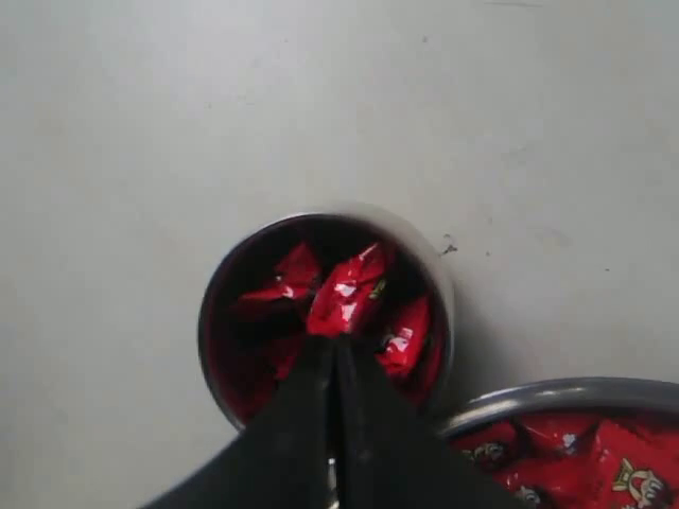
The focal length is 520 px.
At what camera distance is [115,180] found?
0.23 m

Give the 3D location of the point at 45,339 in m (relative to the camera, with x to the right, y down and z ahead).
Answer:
(-0.132, 0.049, 0.238)

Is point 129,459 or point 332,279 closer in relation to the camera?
point 332,279

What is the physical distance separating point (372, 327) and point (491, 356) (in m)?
0.07

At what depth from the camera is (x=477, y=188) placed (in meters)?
0.21

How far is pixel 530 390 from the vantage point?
0.559 feet

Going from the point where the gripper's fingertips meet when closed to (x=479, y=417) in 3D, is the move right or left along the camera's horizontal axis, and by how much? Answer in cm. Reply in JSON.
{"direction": "right", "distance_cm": 4.6}

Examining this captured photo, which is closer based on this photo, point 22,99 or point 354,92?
point 354,92

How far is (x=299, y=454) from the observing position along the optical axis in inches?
2.78

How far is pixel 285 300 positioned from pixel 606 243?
0.416 ft

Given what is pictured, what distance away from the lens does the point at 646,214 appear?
199 millimetres

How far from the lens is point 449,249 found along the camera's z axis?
0.691ft

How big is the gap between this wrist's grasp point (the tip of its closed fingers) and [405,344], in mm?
35

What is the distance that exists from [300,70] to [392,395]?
0.16m

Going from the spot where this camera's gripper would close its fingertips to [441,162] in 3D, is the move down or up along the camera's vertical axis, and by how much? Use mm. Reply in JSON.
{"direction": "up", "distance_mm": 60}

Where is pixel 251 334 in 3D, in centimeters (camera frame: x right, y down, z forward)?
(-2.7, 3.2, 16.6)

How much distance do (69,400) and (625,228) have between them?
0.24 m

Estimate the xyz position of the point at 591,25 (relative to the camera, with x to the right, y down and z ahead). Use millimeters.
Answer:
(97, -79, 202)

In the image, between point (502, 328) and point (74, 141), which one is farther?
point (74, 141)

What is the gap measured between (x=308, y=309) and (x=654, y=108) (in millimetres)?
151

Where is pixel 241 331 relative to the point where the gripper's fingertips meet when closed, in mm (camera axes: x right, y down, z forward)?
(-29, -1, 41)

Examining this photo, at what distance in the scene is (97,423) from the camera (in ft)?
0.77

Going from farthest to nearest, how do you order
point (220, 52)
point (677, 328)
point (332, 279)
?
point (220, 52) > point (677, 328) > point (332, 279)

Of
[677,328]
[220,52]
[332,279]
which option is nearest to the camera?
[332,279]

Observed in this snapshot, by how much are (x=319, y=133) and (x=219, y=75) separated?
0.168ft

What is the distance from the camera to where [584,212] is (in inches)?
7.96

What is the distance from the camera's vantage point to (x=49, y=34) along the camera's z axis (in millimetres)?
239
